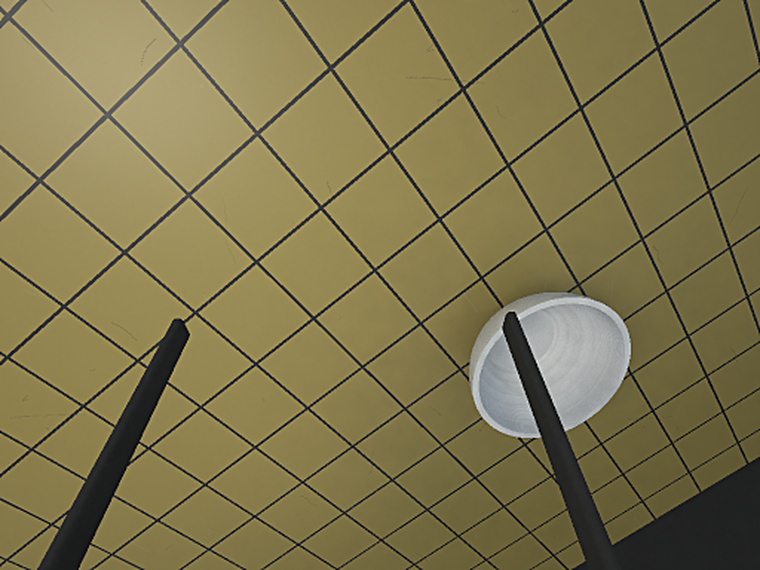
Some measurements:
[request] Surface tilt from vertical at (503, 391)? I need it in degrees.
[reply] approx. 36 deg
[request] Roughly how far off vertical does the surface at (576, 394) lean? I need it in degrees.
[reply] approx. 21 deg
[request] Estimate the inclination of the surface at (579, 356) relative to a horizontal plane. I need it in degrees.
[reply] approx. 56 deg
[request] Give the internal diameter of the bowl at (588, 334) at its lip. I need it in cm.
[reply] approx. 9.0 centimeters
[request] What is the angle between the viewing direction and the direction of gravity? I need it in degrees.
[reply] approx. 24 deg
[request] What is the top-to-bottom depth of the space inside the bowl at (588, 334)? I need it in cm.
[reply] approx. 3.9 centimeters
